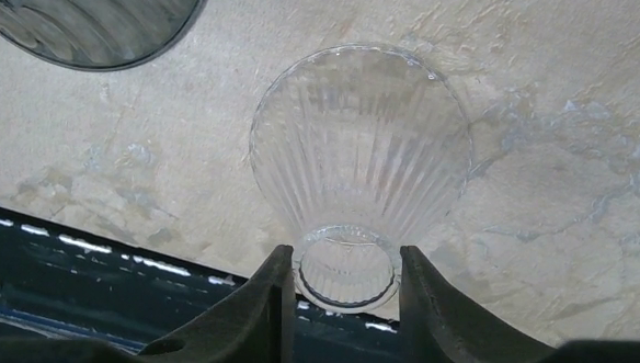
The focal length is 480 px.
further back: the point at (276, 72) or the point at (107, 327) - the point at (107, 327)
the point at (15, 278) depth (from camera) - 26 cm
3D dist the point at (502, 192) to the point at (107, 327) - 22 cm
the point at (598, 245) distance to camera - 21 cm
